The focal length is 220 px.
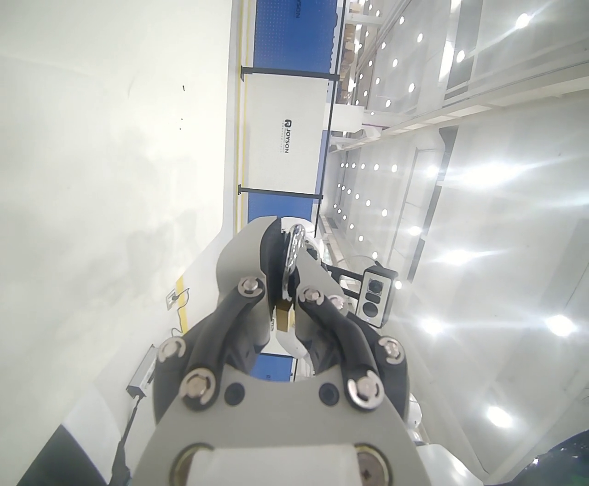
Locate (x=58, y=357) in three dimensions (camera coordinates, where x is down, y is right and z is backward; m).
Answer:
(0.105, -0.210, -0.185)

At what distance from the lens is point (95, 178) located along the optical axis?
20.2 cm

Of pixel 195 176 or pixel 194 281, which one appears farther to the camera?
pixel 194 281

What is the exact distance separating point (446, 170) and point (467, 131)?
0.877m

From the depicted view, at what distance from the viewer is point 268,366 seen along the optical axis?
13.367 feet

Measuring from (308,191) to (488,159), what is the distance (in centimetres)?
376.7

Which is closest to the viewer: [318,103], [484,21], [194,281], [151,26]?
[151,26]

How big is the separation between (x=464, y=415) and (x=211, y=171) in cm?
629.5

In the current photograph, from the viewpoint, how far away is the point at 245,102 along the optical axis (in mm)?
2666

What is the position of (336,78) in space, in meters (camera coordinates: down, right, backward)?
(-1.892, 0.575, -2.475)

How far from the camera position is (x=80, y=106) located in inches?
6.78

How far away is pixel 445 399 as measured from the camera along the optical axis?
177.90 inches

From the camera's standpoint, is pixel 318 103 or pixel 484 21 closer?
pixel 318 103

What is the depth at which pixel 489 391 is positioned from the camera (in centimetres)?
363.5

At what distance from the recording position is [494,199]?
12.600 ft

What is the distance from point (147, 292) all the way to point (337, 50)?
312.4cm

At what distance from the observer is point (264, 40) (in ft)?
7.849
